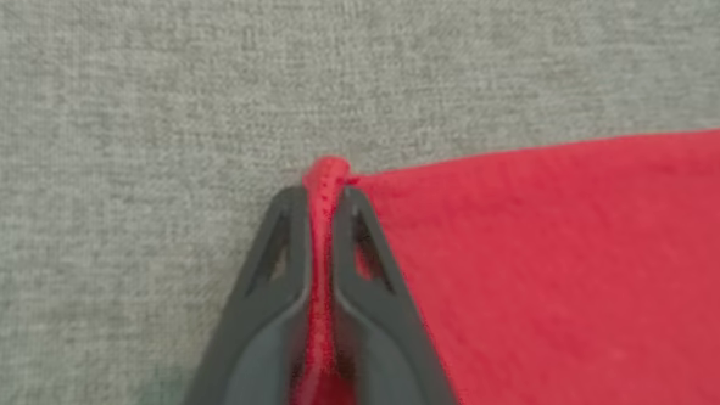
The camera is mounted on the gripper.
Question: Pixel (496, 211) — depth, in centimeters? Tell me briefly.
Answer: In this image, the depth of pixel (496, 211) is roughly 9.9 cm.

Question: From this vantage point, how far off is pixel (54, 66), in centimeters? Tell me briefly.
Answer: The range from the camera to pixel (54, 66) is 8.7 cm.

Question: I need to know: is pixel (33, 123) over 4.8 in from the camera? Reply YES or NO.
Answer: NO

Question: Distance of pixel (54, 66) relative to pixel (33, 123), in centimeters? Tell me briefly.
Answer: The 3D distance between pixel (33, 123) and pixel (54, 66) comes to 1.0 cm.

